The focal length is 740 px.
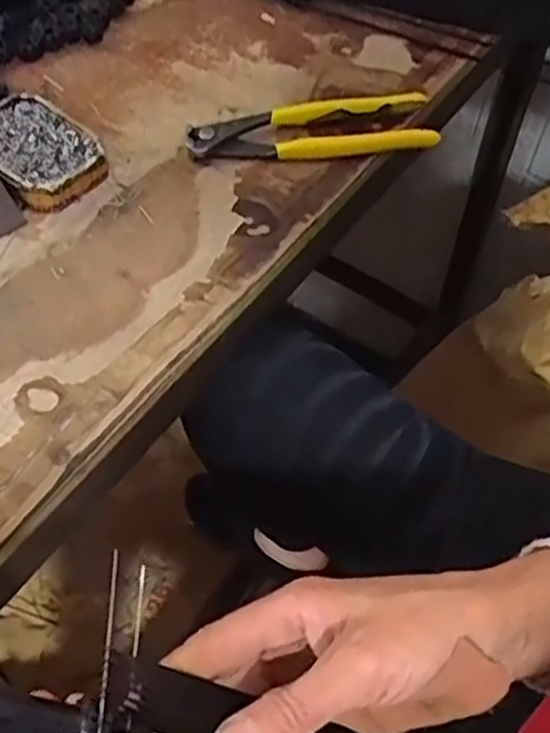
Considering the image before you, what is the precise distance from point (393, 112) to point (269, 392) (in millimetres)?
208

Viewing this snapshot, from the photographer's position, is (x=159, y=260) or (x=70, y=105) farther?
(x=70, y=105)

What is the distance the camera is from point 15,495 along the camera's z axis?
0.362 m

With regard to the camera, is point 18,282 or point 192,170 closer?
point 18,282

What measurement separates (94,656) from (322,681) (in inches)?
32.03

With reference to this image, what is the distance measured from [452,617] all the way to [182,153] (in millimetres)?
339

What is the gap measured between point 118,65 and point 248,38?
9.8cm

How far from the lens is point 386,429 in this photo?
458 mm

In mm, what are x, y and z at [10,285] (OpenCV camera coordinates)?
(-154, -47, 434)

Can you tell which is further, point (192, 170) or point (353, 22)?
point (353, 22)

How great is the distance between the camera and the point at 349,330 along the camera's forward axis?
1.245 meters

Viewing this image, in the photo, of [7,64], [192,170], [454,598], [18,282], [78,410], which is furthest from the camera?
[7,64]

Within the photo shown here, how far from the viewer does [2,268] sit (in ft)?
1.445

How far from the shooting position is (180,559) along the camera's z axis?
1072mm

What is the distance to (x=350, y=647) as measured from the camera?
26.6 cm

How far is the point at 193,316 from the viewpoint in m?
0.420

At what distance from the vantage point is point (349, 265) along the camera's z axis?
112.4cm

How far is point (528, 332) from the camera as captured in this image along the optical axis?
57.1cm

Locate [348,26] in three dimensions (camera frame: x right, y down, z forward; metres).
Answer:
(0.054, -0.253, 0.549)

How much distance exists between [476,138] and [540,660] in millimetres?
657

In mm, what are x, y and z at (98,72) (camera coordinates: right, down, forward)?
(-126, -210, 534)

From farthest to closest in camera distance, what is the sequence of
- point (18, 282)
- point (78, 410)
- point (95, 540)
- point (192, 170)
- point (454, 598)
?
point (95, 540), point (192, 170), point (18, 282), point (78, 410), point (454, 598)

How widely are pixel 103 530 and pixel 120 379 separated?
2.423 feet
